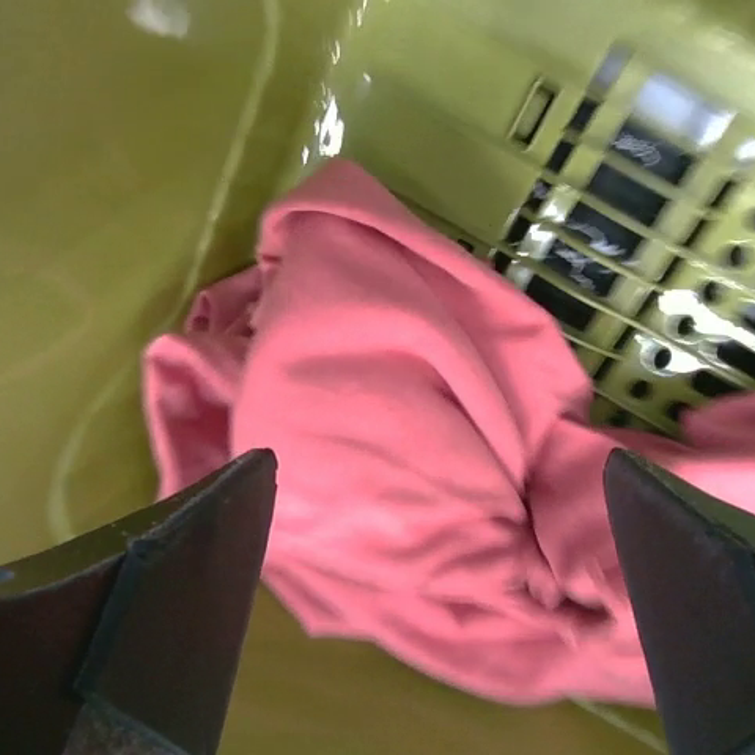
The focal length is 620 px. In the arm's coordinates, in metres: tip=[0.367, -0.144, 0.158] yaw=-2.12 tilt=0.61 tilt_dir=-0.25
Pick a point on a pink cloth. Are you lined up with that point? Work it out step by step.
Pink cloth: pixel (416, 394)
Spot straight below the gripper: (476, 393)
Offset right in the image ≈ -0.018 m
Offset up in the image ≈ 0.001 m
Image right, in the arm's axes = (cos(yaw), sin(yaw)) = (cos(-2.12), sin(-2.12)) = (-0.522, -0.853)
Image up, in the arm's axes = (-sin(yaw), cos(yaw)) = (0.853, -0.522)
Move = offset right × image right + offset up × image up = -0.018 × (-0.522, -0.853) + 0.001 × (0.853, -0.522) = (0.010, 0.015) m
Target = tip + move = (0.367, -0.144) + (0.010, 0.015) = (0.377, -0.129) m
Distance to move = √(0.010² + 0.015²) = 0.018 m
Lined up (within 0.02 m)? 0.018 < 0.02, so yes
